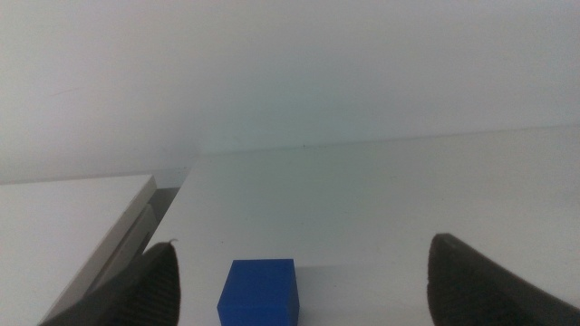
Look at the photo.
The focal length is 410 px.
> Could you estimate how far the surface at (118, 200) is from the camera in centimetres?
54.4 centimetres
> Could you estimate how far the surface at (554, 238) is from the camera in centimetres?
39.0 centimetres
> Could you estimate how far the surface at (381, 198) is from the camera in centimetres?
48.5 centimetres
> Could you estimate how far the surface at (360, 116) is from the camera in centimetres?
60.8 centimetres
> Could you estimate how far the surface at (269, 191) is from the camera in centimetres?
53.0 centimetres
